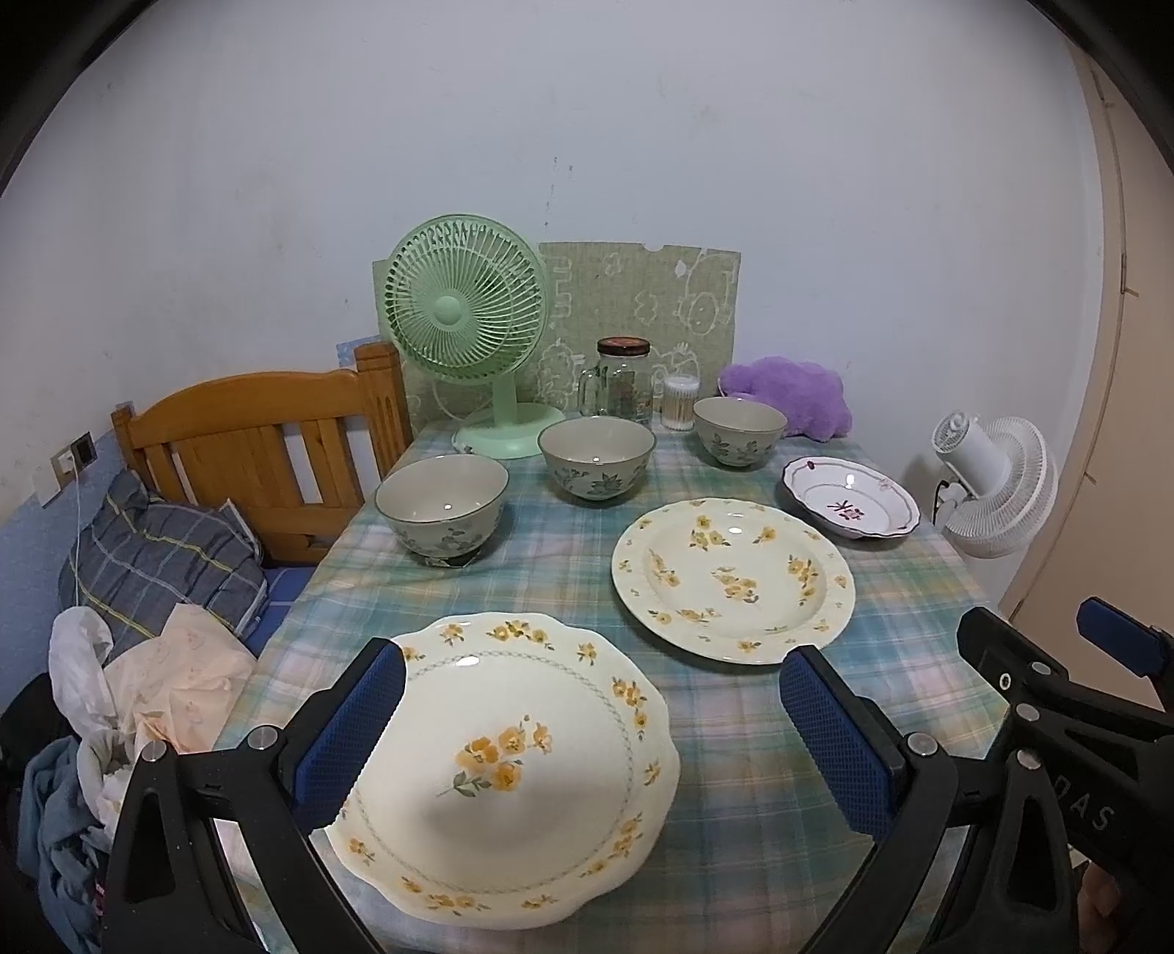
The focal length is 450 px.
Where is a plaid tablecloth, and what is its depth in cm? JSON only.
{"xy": [558, 573], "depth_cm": 39.6}
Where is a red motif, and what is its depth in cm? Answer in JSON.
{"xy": [852, 511], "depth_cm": 46.9}
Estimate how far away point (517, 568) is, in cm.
40.2
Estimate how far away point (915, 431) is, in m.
0.734
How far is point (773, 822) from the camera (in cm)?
20.2
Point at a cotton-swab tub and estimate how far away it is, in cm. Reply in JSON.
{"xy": [681, 402], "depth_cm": 64.7}
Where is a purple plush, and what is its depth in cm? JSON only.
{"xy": [789, 397], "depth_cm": 62.5}
